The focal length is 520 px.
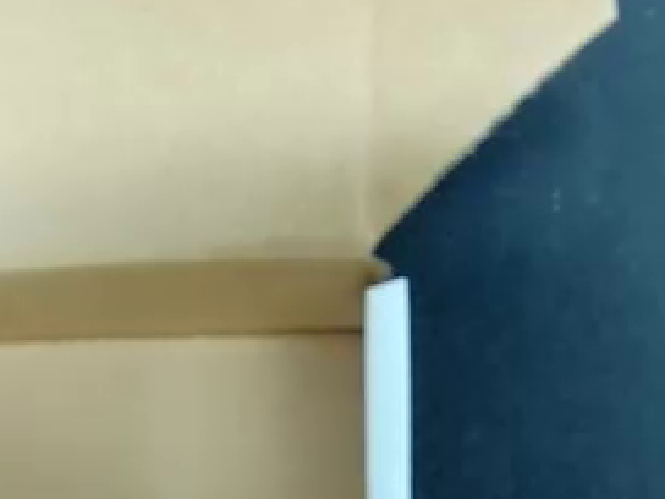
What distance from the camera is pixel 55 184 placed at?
12.7 cm

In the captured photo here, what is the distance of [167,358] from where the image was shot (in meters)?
0.108

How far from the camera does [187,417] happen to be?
104mm

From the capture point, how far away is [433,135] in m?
0.127

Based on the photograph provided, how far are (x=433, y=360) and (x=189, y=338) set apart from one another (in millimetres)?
55

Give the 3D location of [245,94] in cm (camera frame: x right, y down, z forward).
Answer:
(-2.3, -4.2, 13.1)

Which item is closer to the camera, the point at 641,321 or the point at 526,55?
the point at 641,321

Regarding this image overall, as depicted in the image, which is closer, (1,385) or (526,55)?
(1,385)

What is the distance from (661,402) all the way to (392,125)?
3.83 inches

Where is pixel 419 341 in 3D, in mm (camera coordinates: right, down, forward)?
(19, 20, 113)

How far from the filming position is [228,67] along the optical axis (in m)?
0.134

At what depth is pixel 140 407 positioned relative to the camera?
0.344 ft

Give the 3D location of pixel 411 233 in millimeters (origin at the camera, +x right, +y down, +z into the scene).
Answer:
(19, -4, 121)

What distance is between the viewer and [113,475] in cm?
10.1

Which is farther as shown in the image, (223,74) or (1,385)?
(223,74)

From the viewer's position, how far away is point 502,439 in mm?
105

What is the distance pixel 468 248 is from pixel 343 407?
0.155ft

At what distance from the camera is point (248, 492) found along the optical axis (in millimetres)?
100

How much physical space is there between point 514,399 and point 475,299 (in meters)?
0.025

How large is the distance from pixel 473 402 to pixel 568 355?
26mm

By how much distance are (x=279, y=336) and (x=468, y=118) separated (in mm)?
73
